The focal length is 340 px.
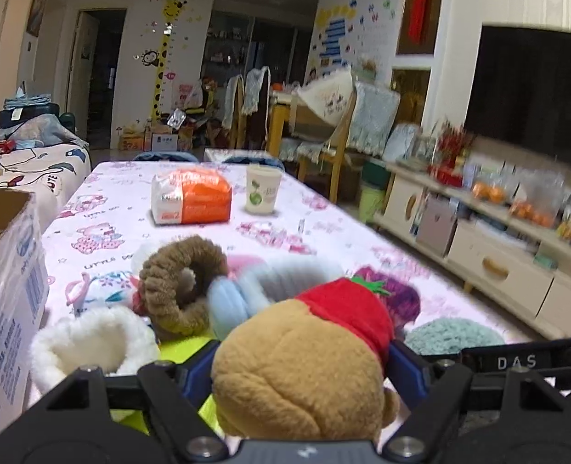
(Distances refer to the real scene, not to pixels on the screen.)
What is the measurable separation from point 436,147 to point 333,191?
2.159ft

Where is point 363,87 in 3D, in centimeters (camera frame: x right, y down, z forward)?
(40.2, -78.4, 170.1)

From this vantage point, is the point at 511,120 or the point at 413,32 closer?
the point at 511,120

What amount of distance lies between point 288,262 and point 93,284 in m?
0.138

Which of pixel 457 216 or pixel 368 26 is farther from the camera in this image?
pixel 368 26

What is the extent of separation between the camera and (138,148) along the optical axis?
3.493 meters

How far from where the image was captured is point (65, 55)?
2.792m

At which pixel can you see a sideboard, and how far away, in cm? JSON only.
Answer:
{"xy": [492, 260], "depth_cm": 115.9}

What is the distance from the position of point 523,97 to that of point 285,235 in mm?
1381

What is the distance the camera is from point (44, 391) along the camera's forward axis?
0.375 feet

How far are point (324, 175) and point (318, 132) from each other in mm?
286

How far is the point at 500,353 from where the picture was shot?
17.1 centimetres

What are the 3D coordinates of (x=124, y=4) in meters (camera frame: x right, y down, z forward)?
(-1.768, -2.521, 2.831)

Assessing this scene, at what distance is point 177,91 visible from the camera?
3.477 meters

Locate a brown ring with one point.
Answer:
[180, 286]

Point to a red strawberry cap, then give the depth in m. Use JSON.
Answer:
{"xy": [355, 314], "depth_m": 0.116}

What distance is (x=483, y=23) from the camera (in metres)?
1.288

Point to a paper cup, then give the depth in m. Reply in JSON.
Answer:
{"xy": [262, 189], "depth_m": 0.547}

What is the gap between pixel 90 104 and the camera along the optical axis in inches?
140.61

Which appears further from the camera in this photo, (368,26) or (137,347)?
(368,26)

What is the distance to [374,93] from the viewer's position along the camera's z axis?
5.723ft
